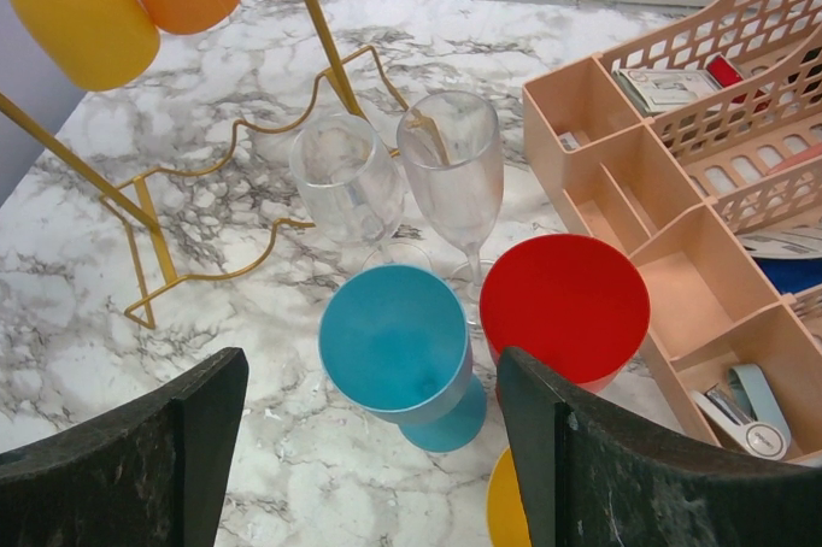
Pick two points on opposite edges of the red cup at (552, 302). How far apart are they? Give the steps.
Physical size ≈ 8.3 cm
Edge pixels: (484, 281), (647, 331)
Size in the image = √((647 − 484)² + (331 − 281)²) = 170 px
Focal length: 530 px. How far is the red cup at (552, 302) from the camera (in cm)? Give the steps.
Depth = focal length × physical size ÷ size in the image = 530 × 8.3 ÷ 170 = 25.9 cm
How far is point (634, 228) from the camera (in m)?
0.401
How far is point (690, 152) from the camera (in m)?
0.443
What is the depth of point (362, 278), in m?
0.301
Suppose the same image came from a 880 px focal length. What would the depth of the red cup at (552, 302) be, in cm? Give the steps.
Depth = focal length × physical size ÷ size in the image = 880 × 8.3 ÷ 170 = 43.0 cm
